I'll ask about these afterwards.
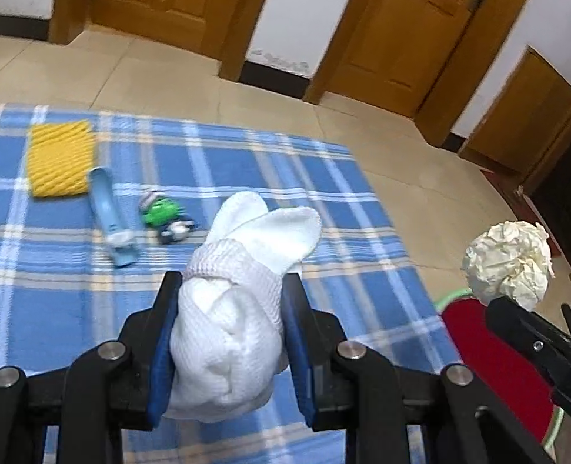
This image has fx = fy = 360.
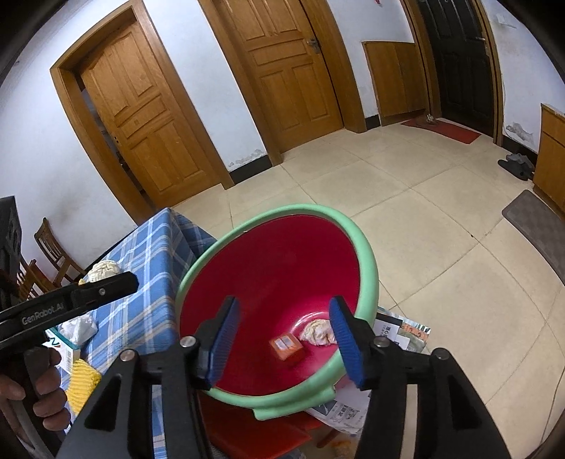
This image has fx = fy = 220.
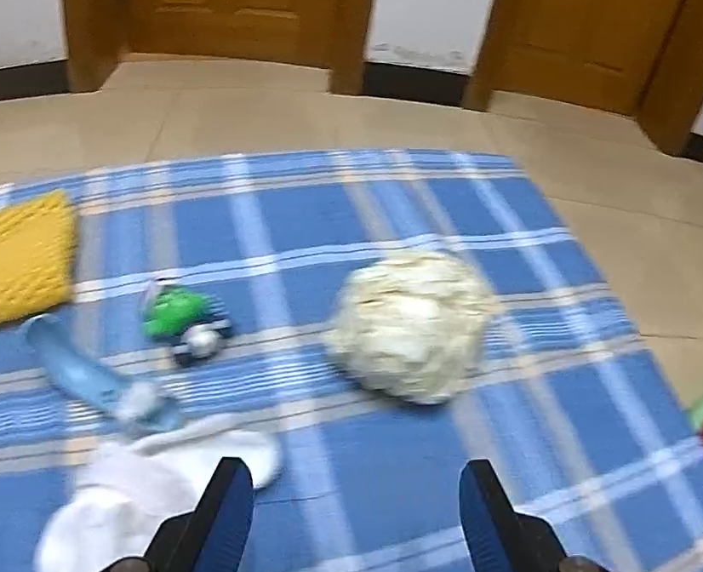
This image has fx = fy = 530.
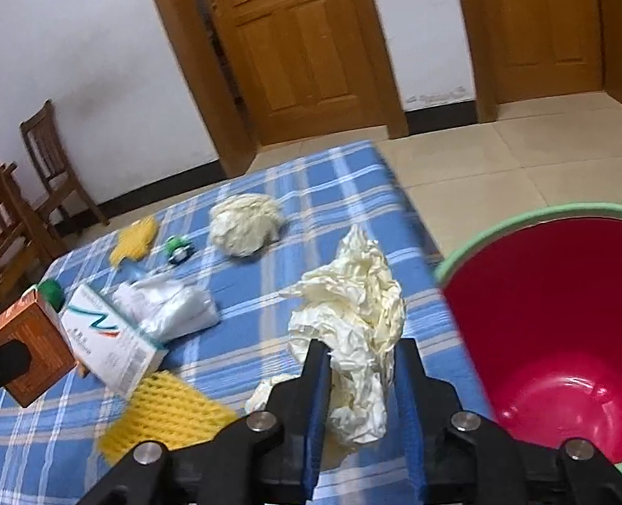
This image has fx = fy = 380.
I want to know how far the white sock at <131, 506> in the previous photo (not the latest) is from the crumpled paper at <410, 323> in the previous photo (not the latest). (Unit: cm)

10.9 centimeters

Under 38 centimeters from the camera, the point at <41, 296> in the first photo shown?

yes

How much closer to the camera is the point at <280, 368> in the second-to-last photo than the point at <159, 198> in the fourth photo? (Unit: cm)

197.0 centimeters

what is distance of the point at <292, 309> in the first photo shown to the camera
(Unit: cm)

10.0 centimeters

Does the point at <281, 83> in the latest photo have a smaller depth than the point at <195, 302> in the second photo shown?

no

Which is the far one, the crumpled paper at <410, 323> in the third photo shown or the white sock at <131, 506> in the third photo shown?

the crumpled paper

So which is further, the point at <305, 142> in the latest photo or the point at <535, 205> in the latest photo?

the point at <305, 142> in the latest photo

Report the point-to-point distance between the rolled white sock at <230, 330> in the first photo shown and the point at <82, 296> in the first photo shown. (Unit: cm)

14.6 centimeters

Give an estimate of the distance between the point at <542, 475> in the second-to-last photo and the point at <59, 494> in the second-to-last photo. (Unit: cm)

18.6 centimeters

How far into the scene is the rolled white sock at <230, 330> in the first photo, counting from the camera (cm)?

9.4 centimeters

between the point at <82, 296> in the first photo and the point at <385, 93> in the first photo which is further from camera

the point at <385, 93> in the first photo

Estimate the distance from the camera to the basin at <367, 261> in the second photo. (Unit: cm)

17.4 centimeters

